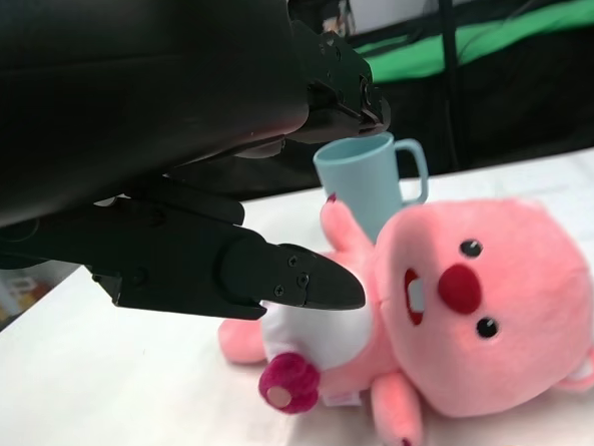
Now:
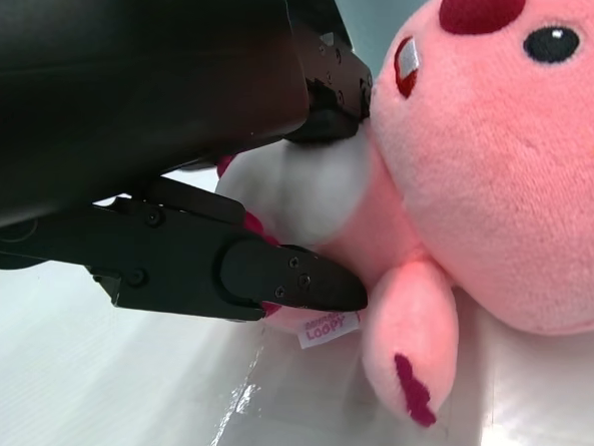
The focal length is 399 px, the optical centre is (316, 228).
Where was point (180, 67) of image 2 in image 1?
on the gripper
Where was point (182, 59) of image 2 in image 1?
on the gripper
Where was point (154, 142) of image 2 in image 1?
on the gripper
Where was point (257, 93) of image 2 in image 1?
on the gripper
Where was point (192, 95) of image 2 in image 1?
on the gripper
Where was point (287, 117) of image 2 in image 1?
on the gripper
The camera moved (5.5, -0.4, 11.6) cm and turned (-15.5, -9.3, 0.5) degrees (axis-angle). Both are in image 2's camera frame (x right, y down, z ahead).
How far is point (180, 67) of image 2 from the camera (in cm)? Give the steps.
Match in image 1: it moves with the camera, so can't triangulate
Estimated depth ≈ 6.5 cm
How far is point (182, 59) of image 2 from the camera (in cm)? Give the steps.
Match in image 1: it moves with the camera, so can't triangulate
Estimated depth ≈ 6.5 cm
